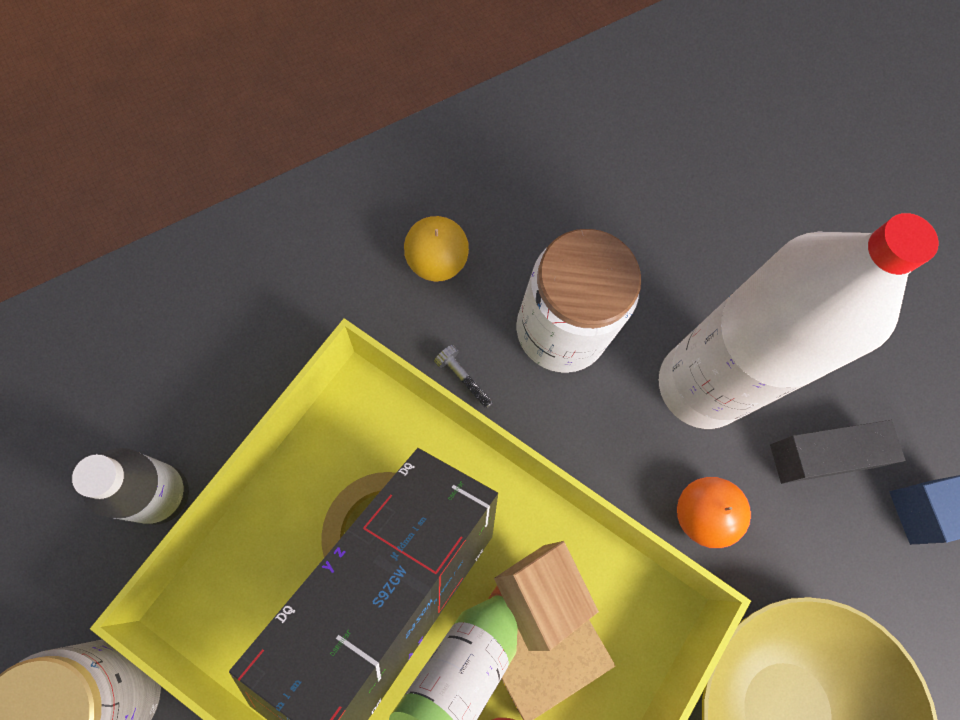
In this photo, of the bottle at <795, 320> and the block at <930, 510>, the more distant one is the block.
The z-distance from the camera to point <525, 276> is 28 inches.
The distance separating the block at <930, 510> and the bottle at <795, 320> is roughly 12 inches.
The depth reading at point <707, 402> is 24 inches.
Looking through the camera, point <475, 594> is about 24 inches away.
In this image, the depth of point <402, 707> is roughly 19 inches.
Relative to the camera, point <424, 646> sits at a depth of 23 inches.
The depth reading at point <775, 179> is 30 inches.
